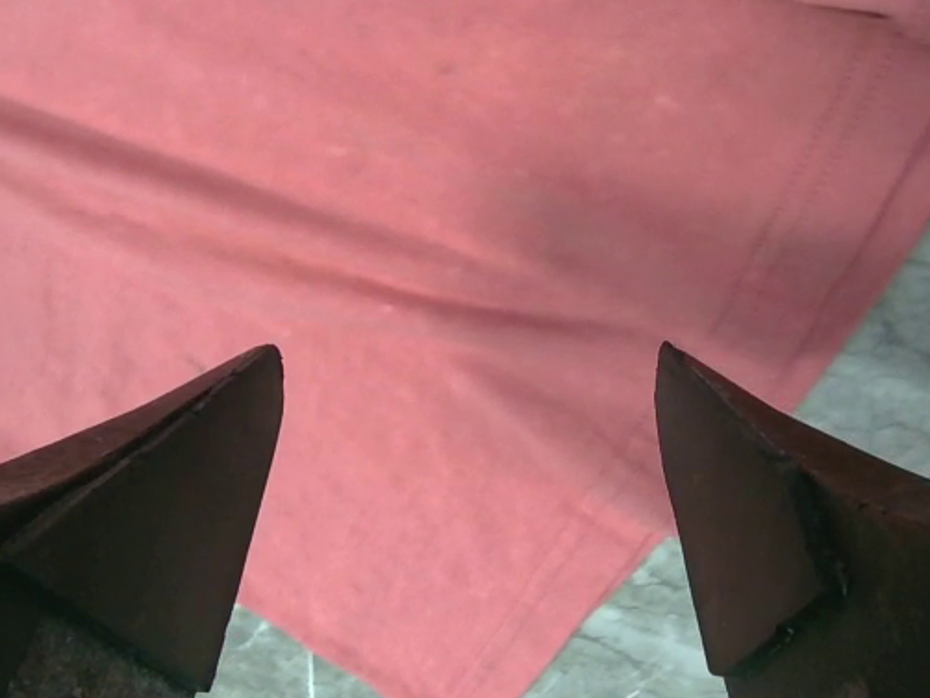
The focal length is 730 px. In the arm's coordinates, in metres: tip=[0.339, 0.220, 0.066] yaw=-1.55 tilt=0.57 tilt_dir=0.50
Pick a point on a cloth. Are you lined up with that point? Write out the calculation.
Cloth: pixel (465, 119)
Where the gripper would land: (529, 274)
Error right in the picture ≈ -0.016 m
Error up in the picture ≈ 0.041 m
Picture right, in the arm's axes = (cos(yaw), sin(yaw)) = (cos(-1.55), sin(-1.55)) = (0.021, -1.000)
Picture up, in the arm's axes = (-sin(yaw), cos(yaw)) = (1.000, 0.021)
Move = error right × picture right + error up × picture up = -0.016 × (0.021, -1.000) + 0.041 × (1.000, 0.021) = (0.041, 0.017) m
Goal = tip + move = (0.339, 0.220) + (0.041, 0.017) = (0.380, 0.237) m
Distance to move = √(0.041² + 0.017²) = 0.044 m
Lined up (within 0.02 m)? 0.044 ≥ 0.02, so no
